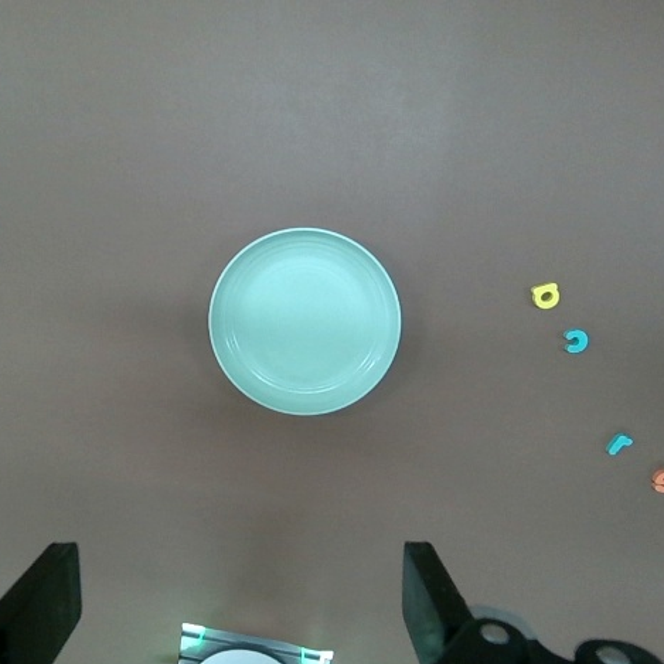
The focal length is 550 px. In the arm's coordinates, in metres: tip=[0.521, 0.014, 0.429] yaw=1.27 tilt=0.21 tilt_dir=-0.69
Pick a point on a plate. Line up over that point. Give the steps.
Plate: pixel (306, 315)
Spot straight below the gripper: (300, 289)
Error right in the image: about 0.005 m
Error up in the image: about -0.028 m
Image right, in the arm's axes = (cos(yaw), sin(yaw)) = (cos(1.27), sin(1.27)) = (0.296, 0.955)
Image up, in the arm's axes = (-sin(yaw), cos(yaw)) = (-0.955, 0.296)
Move = error right * image right + error up * image up = 0.005 * (0.296, 0.955) + (-0.028) * (-0.955, 0.296) = (0.028, -0.004) m
New position = tip + move = (0.521, 0.014) + (0.028, -0.004) = (0.549, 0.010) m
Distance to move = sqrt(0.028^2 + (-0.004)^2) = 0.028 m
Already lined up (within 0.02 m)? 0.028 >= 0.02, so no
